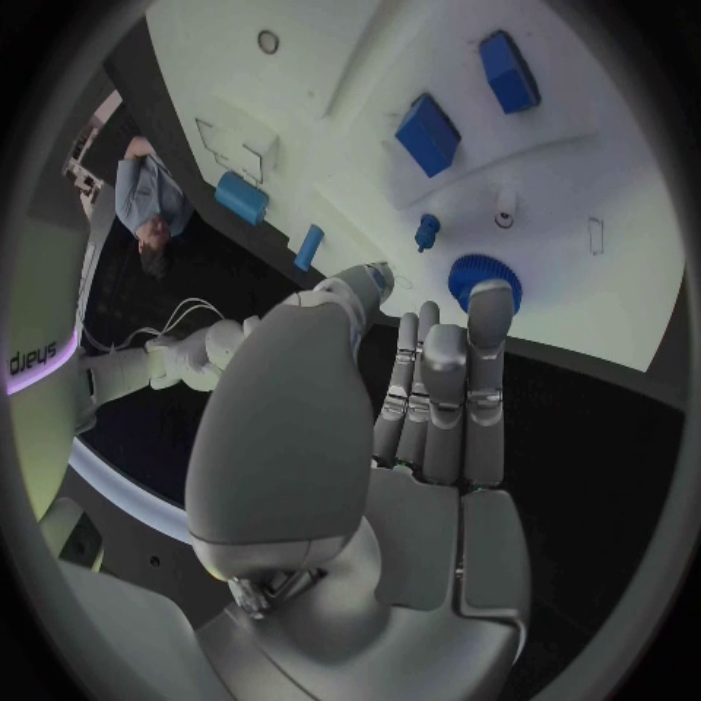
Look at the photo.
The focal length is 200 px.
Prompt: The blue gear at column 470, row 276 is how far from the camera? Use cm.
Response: Around 12.7 cm

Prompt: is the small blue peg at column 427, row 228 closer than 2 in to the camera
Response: Nope

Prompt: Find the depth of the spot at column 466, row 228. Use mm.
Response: Around 108 mm

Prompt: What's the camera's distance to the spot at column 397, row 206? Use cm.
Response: Around 11.8 cm

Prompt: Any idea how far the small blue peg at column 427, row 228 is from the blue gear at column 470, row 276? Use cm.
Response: Around 4.4 cm

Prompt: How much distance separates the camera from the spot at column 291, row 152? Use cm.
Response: Around 11.8 cm

